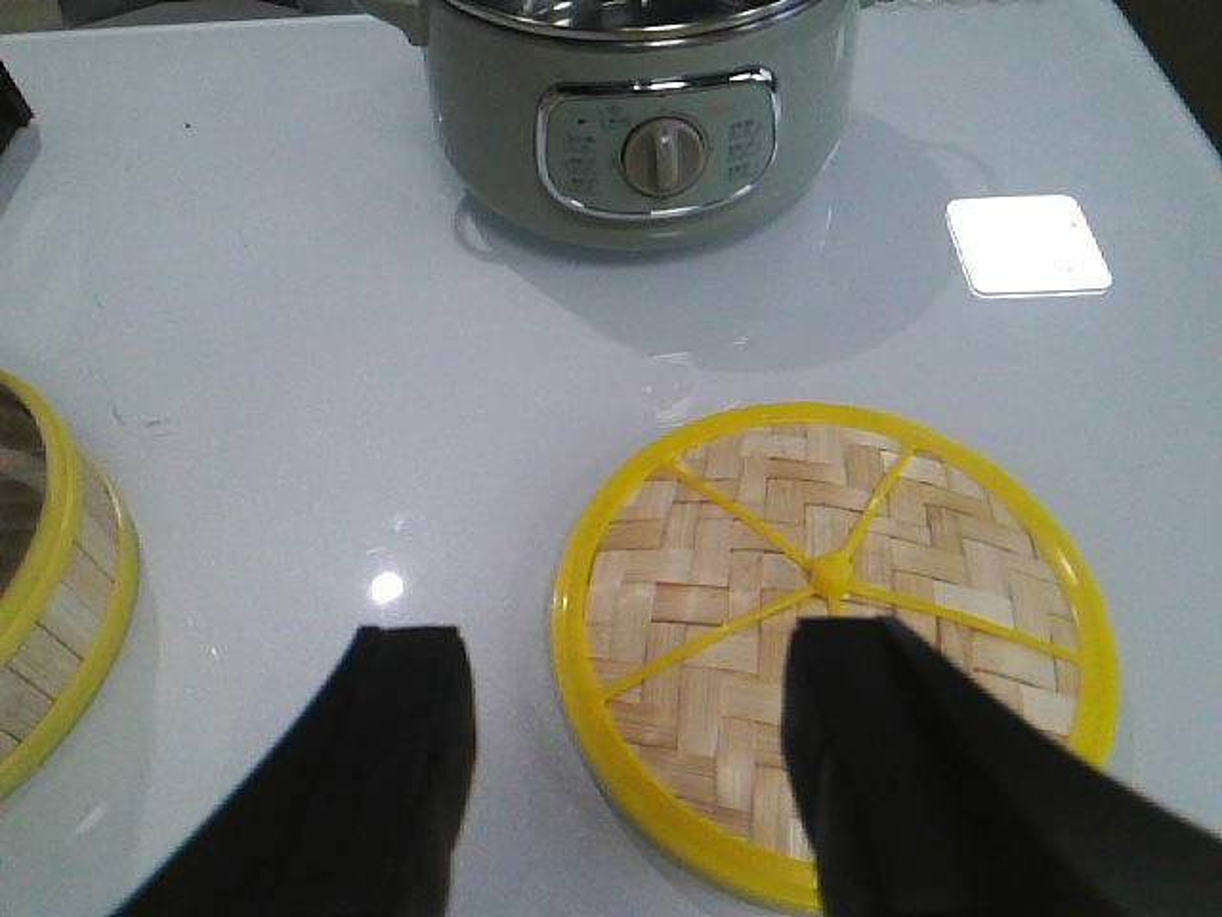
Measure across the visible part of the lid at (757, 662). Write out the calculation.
Real size ≈ 21.8 cm
Opposite edges: (585, 750), (1047, 516)
Size in the image = √((1047 - 585)² + (750 - 516)²) = 518 px
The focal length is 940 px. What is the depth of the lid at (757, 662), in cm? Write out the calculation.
Distance = focal length · real size / size in the image = 940 · 21.8 / 518 = 39.6 cm
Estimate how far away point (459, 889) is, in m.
0.34
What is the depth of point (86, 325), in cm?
52.5
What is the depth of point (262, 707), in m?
0.39
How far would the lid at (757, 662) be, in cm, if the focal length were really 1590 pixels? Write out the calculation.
Distance = focal length · real size / size in the image = 1590 · 21.8 / 518 = 66.9 cm
